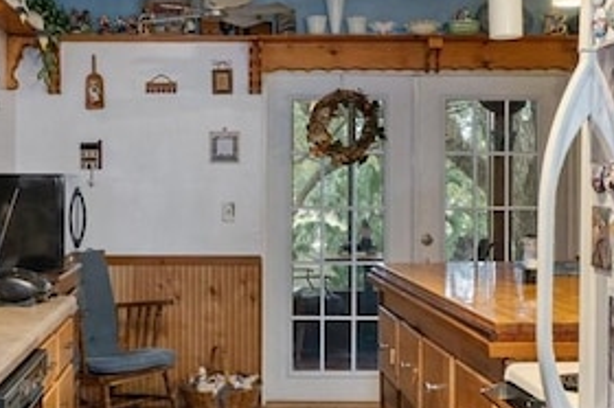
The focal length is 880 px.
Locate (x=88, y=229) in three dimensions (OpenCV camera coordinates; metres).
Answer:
(-1.31, 0.15, 5.16)

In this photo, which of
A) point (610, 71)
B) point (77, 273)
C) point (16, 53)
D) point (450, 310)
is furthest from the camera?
point (16, 53)

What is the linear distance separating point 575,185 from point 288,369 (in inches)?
80.5

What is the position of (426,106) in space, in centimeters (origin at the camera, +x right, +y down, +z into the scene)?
(70, -58, 539)

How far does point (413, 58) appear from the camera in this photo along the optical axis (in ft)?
17.4

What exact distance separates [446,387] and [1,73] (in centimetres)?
339

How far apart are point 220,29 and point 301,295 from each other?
166 centimetres

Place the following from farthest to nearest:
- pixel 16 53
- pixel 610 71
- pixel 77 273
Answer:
pixel 16 53 → pixel 77 273 → pixel 610 71

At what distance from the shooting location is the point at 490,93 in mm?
5457

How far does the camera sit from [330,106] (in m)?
5.25

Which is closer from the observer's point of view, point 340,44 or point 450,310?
point 450,310

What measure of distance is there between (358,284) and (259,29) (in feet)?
5.35

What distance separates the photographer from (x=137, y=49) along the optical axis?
204 inches

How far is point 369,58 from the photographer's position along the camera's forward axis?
528cm

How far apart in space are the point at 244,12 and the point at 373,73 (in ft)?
4.71

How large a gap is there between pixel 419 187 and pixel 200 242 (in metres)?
1.35

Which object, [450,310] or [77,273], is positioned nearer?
[450,310]

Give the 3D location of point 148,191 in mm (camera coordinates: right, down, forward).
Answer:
(-959, -73, 5201)

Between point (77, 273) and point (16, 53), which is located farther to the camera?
point (16, 53)

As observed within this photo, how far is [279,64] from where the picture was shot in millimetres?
5229

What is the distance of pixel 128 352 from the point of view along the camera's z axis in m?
4.56

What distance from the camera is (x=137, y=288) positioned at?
515 cm

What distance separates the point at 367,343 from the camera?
5391 millimetres
